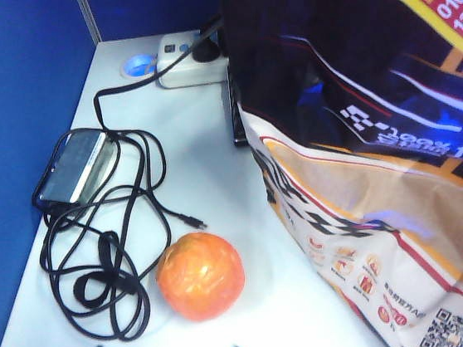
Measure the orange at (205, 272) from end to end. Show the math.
Actual size ≈ 6.9 cm
Opposite edges: (168, 301), (235, 249)
Size in pixels = √((235 − 168)² + (301 − 249)²) = 85 px
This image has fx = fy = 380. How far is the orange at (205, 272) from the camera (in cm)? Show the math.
Depth = focal length × actual size / size in pixels = 380 × 6.9 / 85 = 30.8 cm
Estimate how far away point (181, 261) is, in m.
0.300
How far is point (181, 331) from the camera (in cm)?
34.0
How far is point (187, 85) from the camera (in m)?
0.558
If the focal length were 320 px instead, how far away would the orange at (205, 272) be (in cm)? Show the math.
Depth = focal length × actual size / size in pixels = 320 × 6.9 / 85 = 26.0 cm
